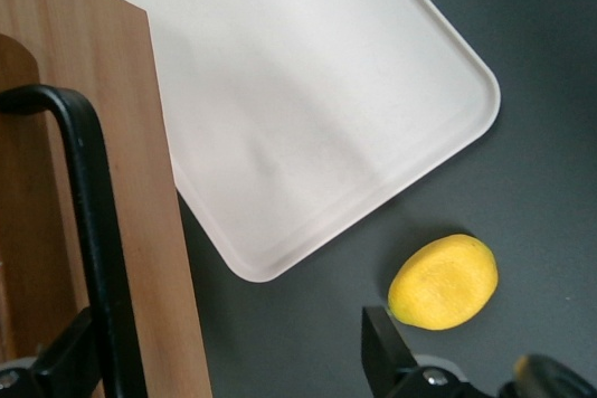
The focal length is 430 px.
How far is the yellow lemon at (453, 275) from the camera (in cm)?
30.9
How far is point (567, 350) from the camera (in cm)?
31.3
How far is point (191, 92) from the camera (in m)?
0.408
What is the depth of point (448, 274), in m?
0.303
